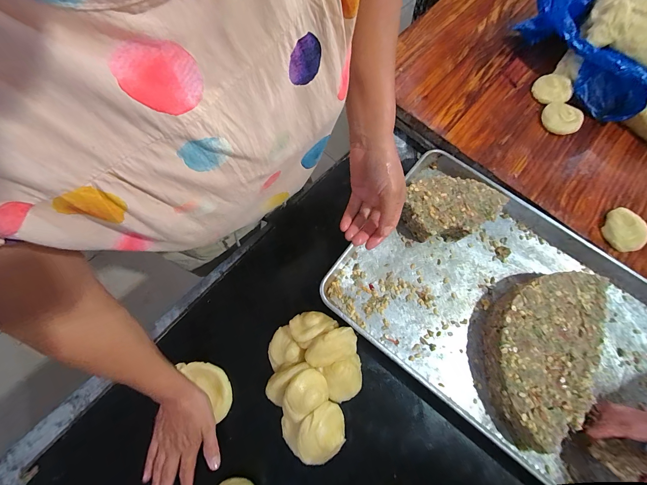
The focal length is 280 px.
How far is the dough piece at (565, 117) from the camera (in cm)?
62.7
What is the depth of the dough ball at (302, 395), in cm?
45.2
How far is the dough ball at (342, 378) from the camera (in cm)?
48.0
